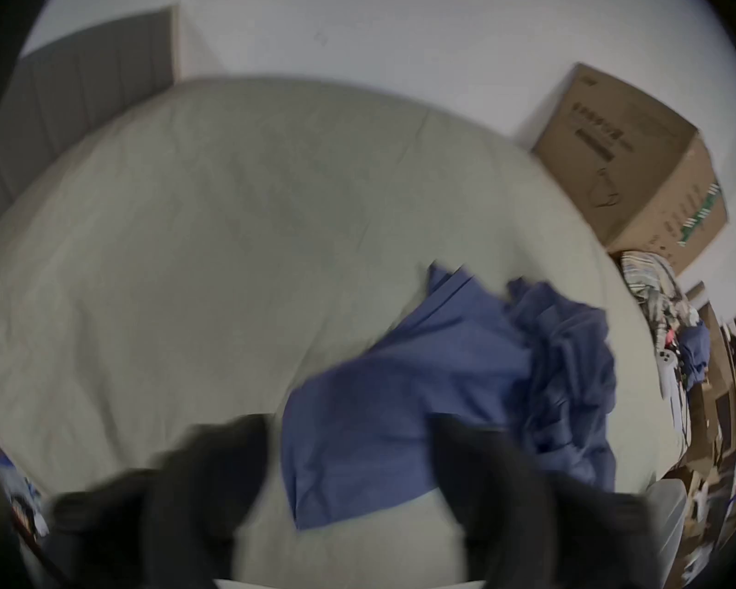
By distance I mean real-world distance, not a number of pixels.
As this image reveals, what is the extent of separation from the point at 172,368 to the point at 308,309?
0.120m

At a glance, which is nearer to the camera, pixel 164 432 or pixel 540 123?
pixel 164 432

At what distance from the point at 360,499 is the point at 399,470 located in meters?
0.033

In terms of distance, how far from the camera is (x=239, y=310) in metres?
0.194

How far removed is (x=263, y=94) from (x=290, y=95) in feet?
0.231

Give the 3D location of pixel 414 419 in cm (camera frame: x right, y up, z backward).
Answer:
(3.4, -8.8, -16.9)

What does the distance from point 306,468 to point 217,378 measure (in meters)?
0.089

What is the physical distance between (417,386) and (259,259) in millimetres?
174

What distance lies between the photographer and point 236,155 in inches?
12.30

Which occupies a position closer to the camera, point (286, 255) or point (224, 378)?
point (224, 378)

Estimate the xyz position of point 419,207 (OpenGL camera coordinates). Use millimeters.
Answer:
(70, 116, -334)

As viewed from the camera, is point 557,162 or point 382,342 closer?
point 382,342

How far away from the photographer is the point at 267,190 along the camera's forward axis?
0.281 m

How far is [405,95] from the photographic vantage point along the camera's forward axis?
0.765 m

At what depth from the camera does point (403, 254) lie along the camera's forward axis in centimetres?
27.5

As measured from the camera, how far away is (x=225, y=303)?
0.193 meters

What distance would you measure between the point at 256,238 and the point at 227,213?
0.172 feet

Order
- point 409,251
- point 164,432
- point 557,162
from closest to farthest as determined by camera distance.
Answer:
point 164,432 → point 409,251 → point 557,162

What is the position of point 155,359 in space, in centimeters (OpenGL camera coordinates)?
(-16.2, -5.0, -15.1)

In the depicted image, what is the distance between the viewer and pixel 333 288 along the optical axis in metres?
0.229

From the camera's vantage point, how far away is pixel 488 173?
0.483 meters

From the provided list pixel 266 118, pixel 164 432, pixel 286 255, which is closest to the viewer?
pixel 164 432

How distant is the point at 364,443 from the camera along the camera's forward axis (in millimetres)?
155
